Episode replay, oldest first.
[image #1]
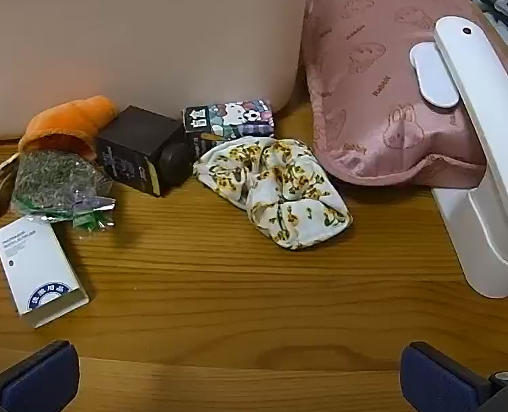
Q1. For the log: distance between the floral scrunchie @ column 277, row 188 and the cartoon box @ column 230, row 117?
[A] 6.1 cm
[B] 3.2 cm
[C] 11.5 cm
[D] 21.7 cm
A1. A

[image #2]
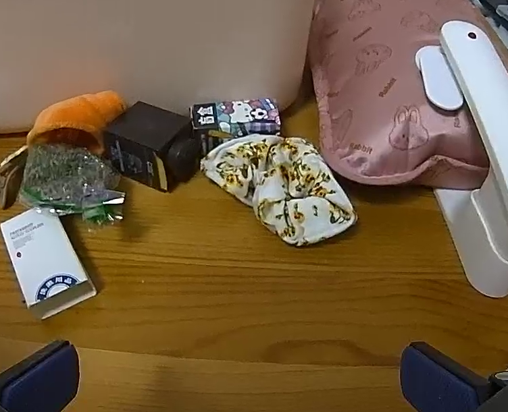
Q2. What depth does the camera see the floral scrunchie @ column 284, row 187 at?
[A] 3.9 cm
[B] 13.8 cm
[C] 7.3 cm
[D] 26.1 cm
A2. D

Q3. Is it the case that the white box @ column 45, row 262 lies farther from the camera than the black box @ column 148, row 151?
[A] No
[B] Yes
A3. A

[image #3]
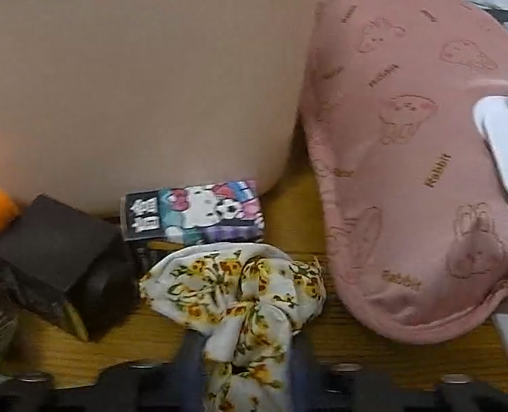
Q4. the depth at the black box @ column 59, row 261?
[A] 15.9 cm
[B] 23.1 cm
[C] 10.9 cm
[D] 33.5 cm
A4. A

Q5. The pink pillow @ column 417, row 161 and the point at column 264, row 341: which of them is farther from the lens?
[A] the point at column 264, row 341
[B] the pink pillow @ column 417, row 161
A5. B

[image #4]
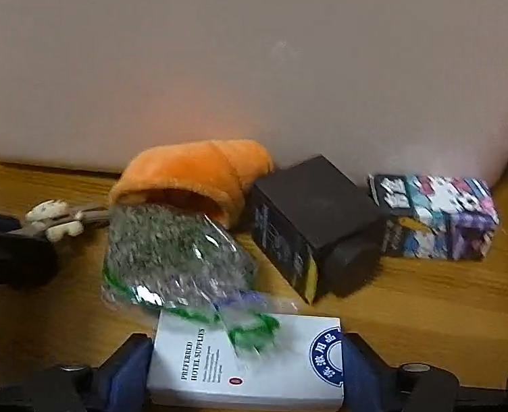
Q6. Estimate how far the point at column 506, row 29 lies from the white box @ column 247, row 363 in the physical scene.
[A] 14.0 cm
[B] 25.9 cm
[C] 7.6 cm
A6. A

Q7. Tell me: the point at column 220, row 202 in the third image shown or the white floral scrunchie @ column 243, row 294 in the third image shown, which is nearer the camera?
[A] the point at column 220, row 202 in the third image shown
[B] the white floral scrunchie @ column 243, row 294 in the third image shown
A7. B

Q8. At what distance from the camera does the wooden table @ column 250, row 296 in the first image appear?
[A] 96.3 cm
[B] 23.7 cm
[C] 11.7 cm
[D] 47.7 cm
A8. B

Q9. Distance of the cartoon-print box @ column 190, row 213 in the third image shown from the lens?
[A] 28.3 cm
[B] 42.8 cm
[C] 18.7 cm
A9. C

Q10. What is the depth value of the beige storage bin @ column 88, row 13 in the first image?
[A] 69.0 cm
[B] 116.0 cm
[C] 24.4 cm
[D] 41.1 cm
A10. C

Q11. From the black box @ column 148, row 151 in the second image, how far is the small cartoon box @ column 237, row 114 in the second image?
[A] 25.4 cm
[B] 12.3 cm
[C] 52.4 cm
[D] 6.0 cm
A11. D

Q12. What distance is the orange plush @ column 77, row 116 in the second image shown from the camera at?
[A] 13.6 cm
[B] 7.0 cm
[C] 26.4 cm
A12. C

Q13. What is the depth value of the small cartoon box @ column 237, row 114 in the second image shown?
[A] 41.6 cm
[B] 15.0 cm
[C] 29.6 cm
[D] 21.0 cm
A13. C

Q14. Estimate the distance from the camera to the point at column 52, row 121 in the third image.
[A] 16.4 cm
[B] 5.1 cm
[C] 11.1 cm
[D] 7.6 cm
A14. A

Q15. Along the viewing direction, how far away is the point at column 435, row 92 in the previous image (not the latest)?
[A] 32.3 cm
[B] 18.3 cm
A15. B

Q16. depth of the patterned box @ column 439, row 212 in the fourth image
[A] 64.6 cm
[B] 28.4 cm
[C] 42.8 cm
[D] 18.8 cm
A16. D

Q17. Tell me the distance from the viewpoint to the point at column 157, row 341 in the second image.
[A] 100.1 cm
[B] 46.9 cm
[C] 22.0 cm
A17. C

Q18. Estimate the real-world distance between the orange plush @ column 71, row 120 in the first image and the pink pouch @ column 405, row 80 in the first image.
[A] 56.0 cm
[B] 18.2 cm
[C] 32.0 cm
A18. B

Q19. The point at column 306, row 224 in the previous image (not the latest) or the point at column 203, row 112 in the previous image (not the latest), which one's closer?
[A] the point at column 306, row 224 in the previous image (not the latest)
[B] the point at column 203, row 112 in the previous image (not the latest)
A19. B

